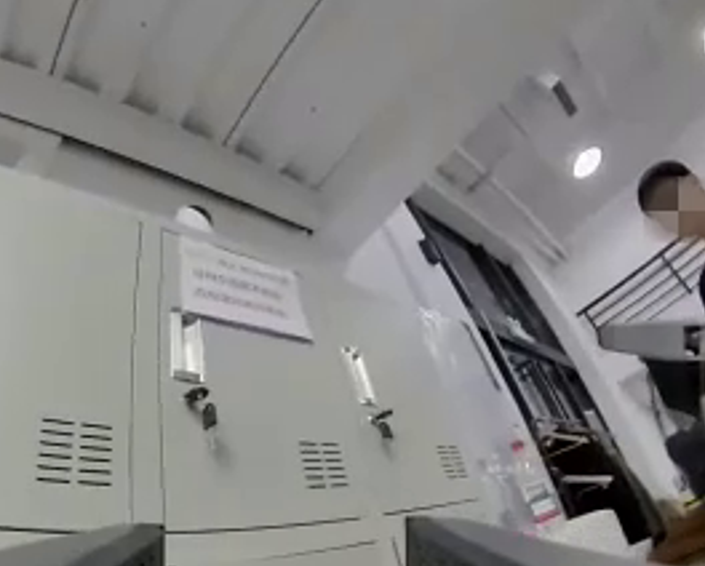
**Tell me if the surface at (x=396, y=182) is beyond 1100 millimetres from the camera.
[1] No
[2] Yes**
2

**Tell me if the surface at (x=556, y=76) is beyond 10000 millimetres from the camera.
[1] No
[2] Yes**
1

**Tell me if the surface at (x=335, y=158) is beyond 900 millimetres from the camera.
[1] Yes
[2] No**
1

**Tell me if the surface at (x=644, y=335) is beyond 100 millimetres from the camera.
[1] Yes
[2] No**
1

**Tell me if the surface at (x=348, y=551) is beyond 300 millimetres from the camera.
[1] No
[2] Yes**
2

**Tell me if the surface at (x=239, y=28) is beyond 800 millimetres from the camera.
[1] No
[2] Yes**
2

